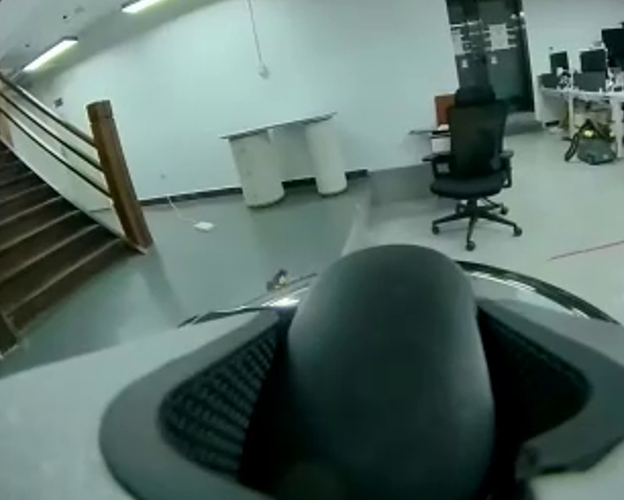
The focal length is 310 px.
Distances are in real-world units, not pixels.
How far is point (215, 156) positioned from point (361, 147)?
1722 millimetres

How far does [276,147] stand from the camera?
3196 millimetres

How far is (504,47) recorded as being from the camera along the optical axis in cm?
385.1

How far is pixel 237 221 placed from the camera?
9.241 ft

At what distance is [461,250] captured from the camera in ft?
6.66

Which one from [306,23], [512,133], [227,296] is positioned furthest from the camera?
[512,133]

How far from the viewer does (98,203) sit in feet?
11.31

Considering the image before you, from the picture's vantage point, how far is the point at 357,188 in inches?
114.60

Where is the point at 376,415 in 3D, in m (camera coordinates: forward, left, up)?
(0.088, -0.017, -0.049)

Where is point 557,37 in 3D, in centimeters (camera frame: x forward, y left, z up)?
(326.4, -407.4, 333.7)

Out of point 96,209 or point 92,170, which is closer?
point 92,170

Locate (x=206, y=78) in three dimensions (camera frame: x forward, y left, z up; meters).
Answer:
(3.031, 1.237, 1.819)

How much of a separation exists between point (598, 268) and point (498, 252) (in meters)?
0.65

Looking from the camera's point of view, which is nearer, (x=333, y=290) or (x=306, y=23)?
(x=333, y=290)

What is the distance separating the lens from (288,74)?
2.79 metres

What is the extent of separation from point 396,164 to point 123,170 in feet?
8.33

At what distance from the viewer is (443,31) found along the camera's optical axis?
2.21 metres

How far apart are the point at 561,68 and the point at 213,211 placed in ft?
17.34

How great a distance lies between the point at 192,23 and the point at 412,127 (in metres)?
2.71

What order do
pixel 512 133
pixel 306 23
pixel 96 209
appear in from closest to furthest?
1. pixel 306 23
2. pixel 96 209
3. pixel 512 133

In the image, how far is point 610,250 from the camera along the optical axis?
1.45 m

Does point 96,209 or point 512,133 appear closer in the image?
point 96,209

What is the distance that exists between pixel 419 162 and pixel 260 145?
1.60 metres
